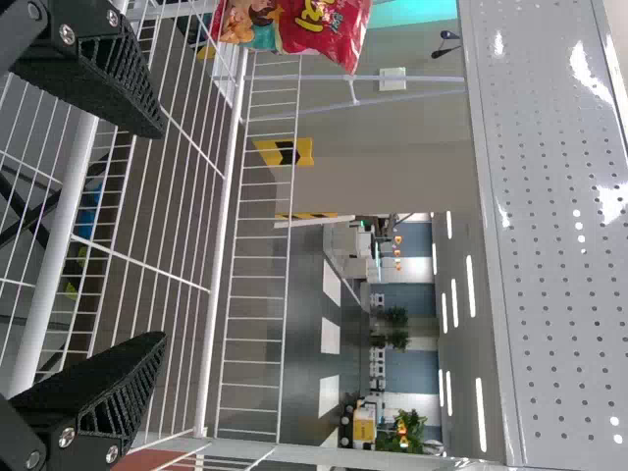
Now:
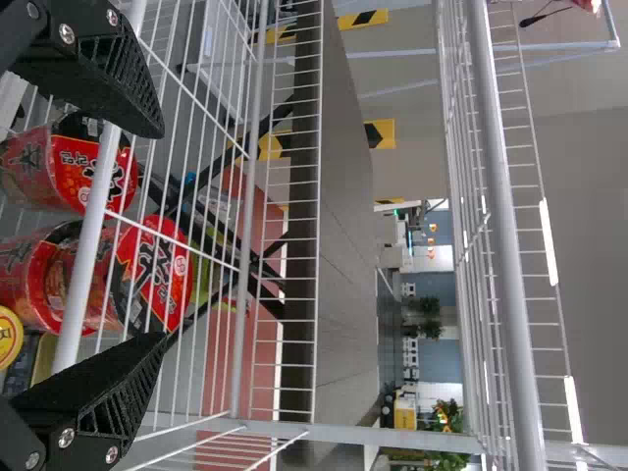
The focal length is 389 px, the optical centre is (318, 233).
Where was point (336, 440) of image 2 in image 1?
[299, 459]
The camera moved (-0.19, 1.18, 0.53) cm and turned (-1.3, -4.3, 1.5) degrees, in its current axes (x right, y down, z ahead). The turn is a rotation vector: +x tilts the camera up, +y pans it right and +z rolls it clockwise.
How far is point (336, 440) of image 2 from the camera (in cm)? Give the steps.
Match in image 1: (299, 459)
Lens distortion: small
Corrected for the turn = (299, 459) rotated by (1.3, 4.3, -1.5) degrees = (334, 447)
Disparity in y = 447 − 440 = 7 px, too small to triangulate
Depth ≈ 42.1 cm
